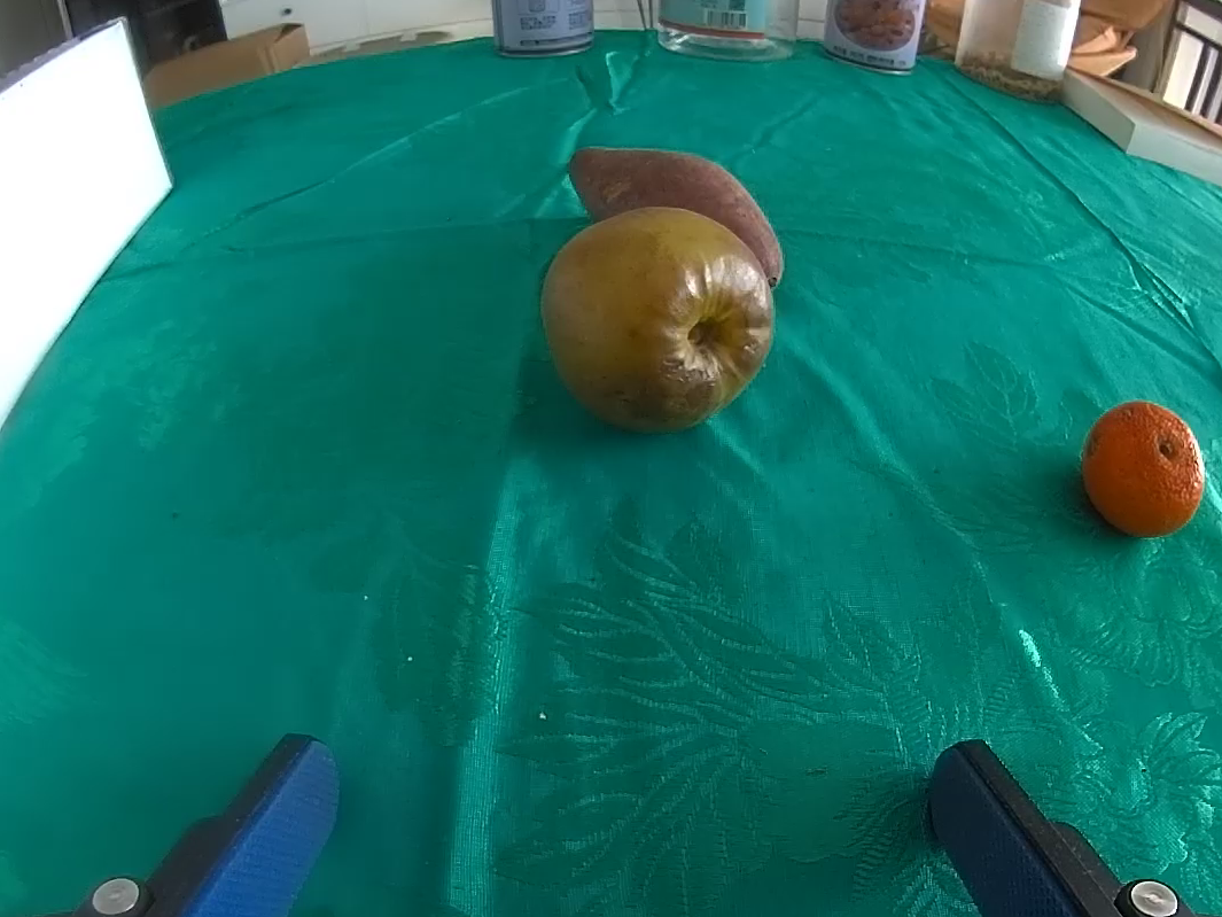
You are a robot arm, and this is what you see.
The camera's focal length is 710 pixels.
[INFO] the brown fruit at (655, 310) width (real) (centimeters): 4.5
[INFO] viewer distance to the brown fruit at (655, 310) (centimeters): 12.5
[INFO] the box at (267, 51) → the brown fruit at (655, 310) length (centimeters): 253.6
